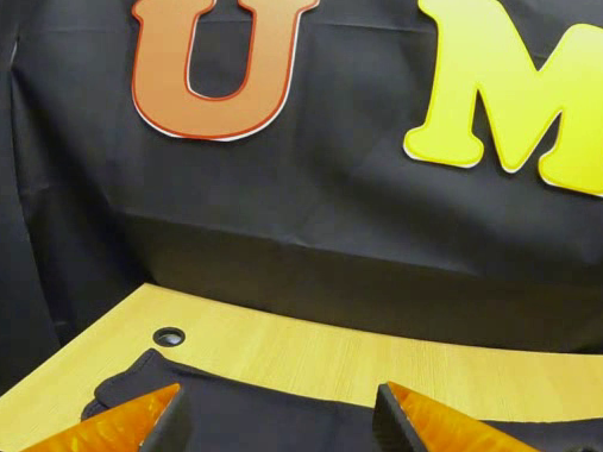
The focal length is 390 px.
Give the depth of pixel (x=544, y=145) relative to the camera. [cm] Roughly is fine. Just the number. 46
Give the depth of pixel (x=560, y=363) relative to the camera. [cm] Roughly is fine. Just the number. 56
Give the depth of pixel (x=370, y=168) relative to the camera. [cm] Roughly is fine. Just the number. 53
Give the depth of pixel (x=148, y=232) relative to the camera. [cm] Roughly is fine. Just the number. 65
